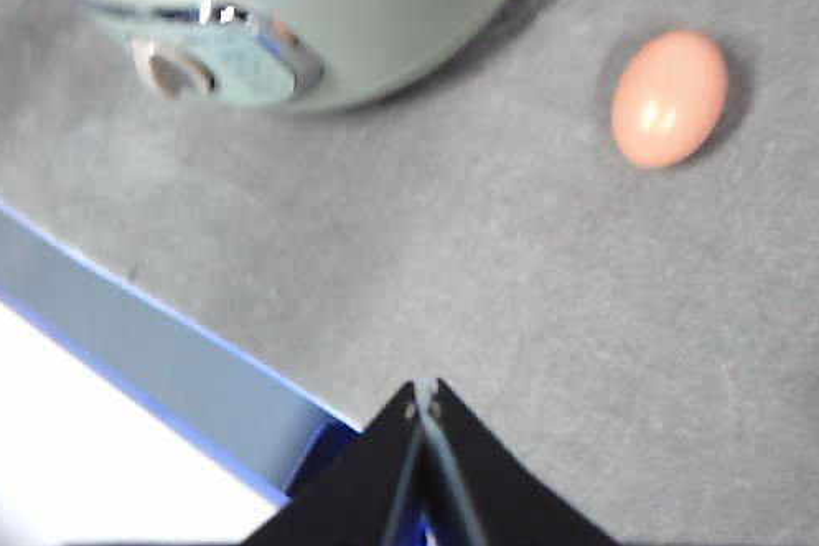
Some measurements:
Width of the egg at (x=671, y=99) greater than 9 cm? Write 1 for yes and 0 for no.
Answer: 0
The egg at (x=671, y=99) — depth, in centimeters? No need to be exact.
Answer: 30 cm.
